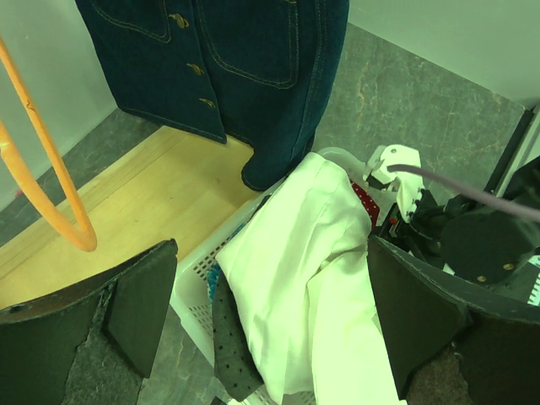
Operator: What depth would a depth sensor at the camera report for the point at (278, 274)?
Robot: 39cm
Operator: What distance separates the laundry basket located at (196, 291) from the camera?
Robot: 48cm
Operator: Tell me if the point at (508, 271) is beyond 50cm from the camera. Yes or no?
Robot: No
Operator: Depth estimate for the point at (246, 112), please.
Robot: 49cm
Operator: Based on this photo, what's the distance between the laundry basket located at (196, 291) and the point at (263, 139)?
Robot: 24cm
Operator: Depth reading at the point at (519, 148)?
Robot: 65cm
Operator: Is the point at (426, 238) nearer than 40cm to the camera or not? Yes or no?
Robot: Yes
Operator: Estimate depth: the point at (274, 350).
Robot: 38cm
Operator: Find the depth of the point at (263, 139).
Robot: 46cm
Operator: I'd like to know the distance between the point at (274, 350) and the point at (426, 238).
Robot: 21cm
